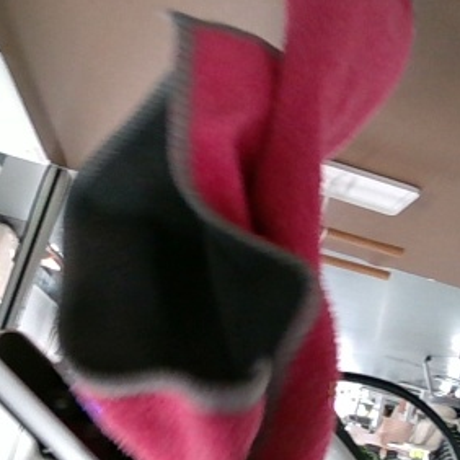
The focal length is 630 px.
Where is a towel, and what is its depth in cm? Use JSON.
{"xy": [196, 322], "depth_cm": 18.6}
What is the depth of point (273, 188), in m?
0.216
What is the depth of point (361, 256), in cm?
128.1
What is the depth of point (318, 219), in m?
0.214
